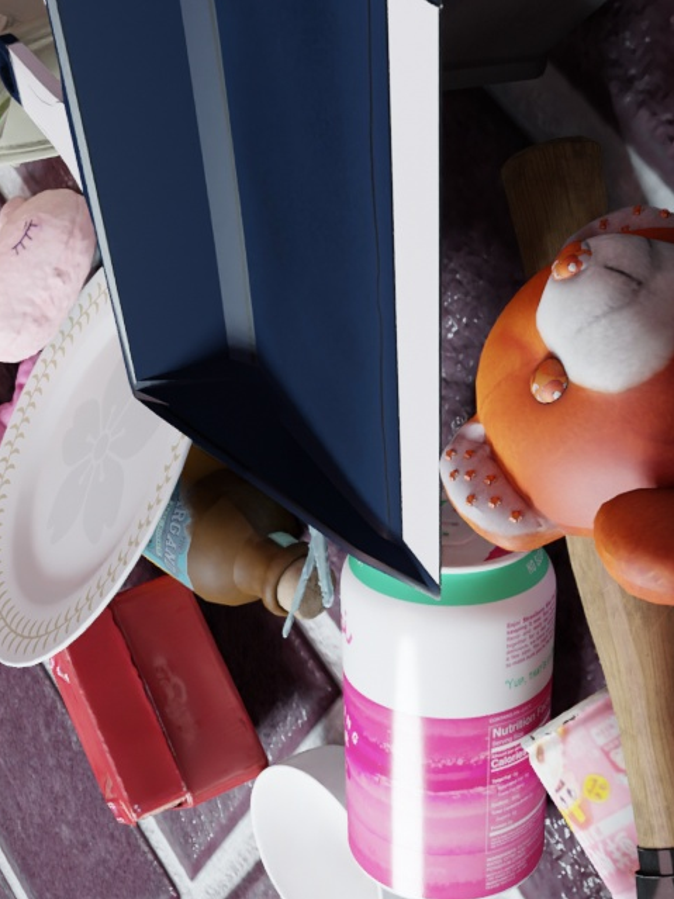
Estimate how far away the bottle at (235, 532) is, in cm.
67.2
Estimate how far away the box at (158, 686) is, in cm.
74.4
